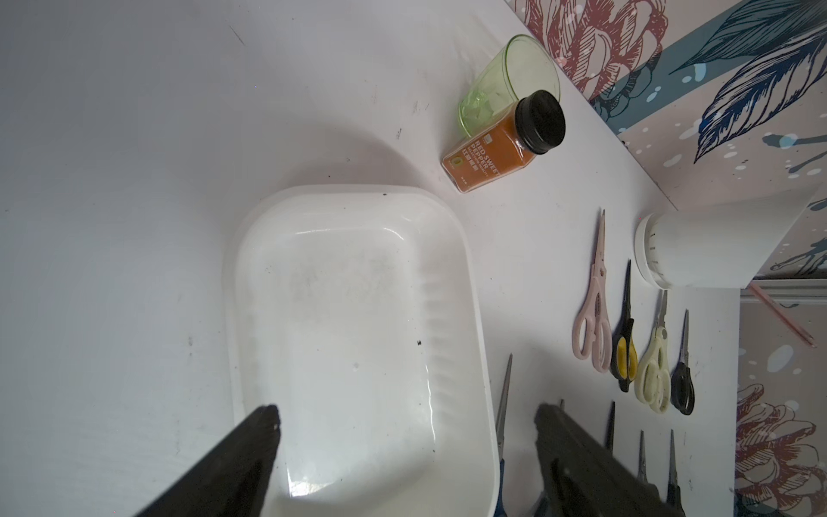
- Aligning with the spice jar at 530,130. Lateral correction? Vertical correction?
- 9.1 cm to the right; 6.7 cm up
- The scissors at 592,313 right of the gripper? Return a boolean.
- true
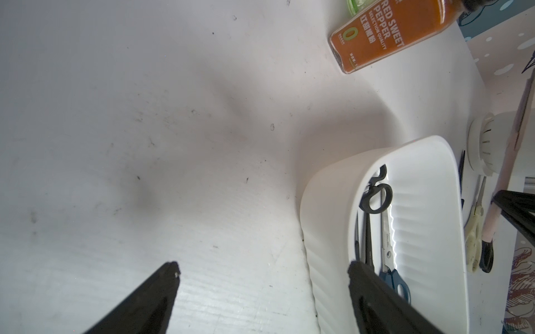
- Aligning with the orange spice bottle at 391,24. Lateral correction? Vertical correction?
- 9.9 cm to the right; 11.2 cm up
